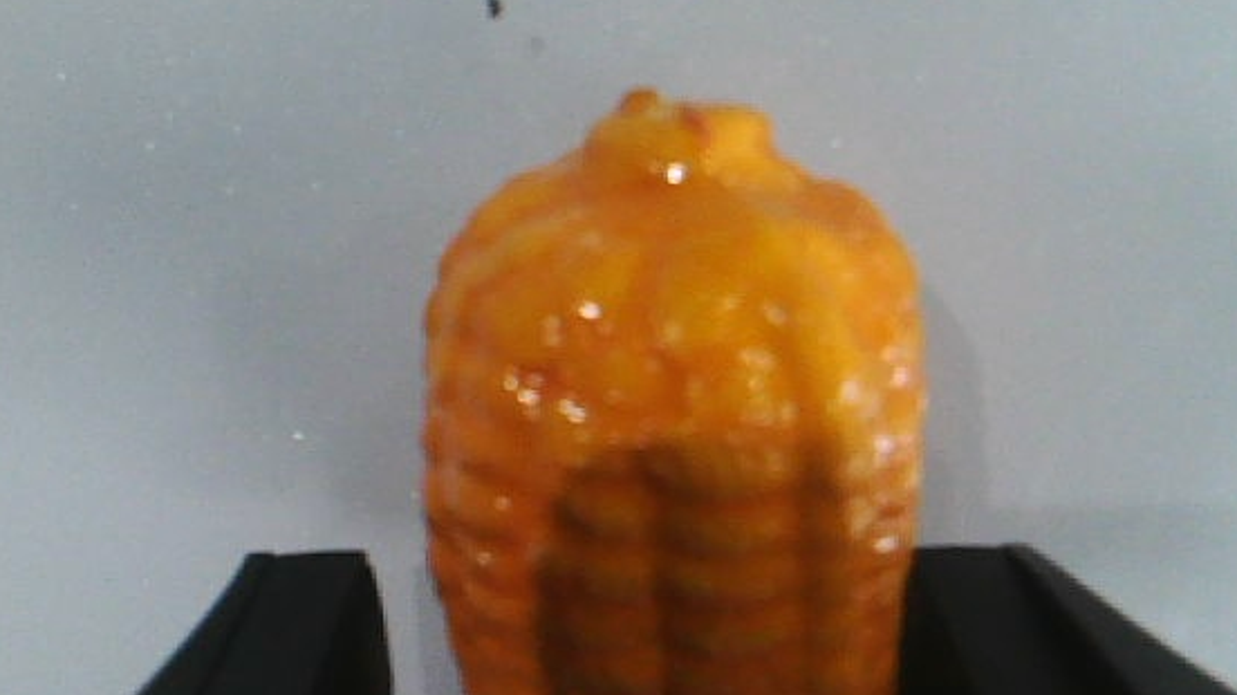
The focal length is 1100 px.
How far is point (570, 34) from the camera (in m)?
0.112
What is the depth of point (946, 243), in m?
0.112
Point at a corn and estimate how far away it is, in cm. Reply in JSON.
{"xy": [677, 368], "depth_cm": 8.3}
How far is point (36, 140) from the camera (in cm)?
12.7
